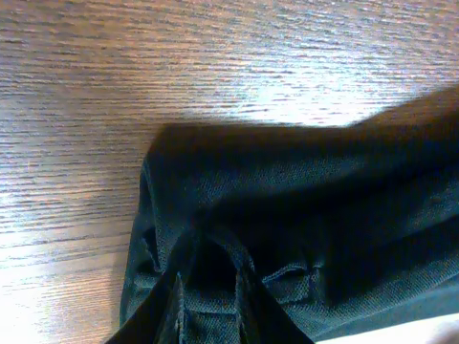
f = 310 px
Is the black garment seen at (x=331, y=230) sitting left or right of the fingertips?
Options: right | left
=> right
Along the gripper's pointing direction, how far is the fingertip plane from the black garment seen at (x=331, y=230)?
Options: 4 cm | 15 cm | 8 cm
=> 4 cm
